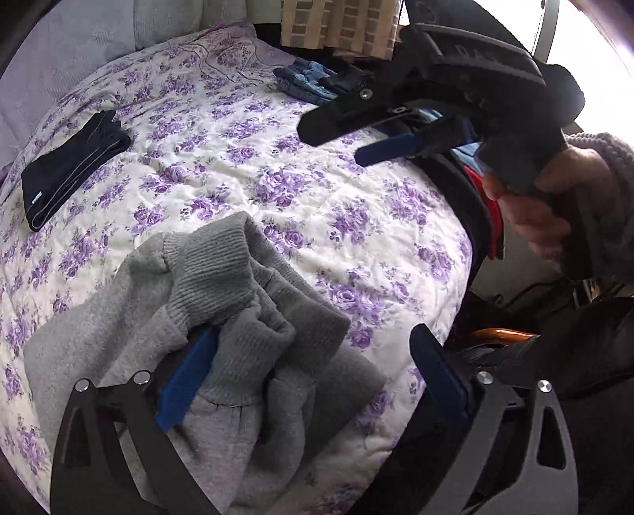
The grey knit pants at pixel 221,301 and the floral bedspread at pixel 317,190: how much farther off is the second one? 6.7 in
The point at 231,64 nearer to the lens than the point at 422,88? Return a boolean. False
Which is farther out, the point at 290,469 or the point at 375,149? The point at 375,149
How much more distant from the viewpoint is the point at 425,297 than the point at 276,425? 4.3 in
I'm wondering how far the floral bedspread at pixel 317,190 is from the point at 422,88. 8.1 in
Estimate how far from the lens the point at 515,178 is. 3.8 in
